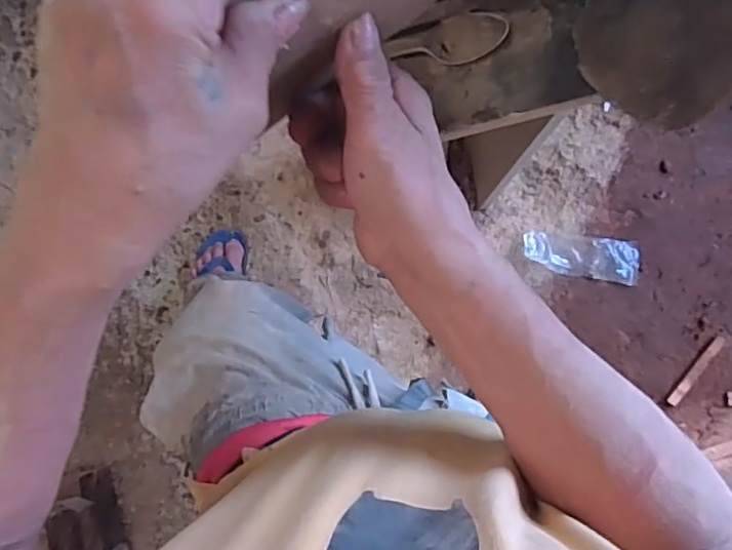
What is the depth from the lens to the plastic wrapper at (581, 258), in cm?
133.8
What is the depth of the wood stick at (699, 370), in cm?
131.6
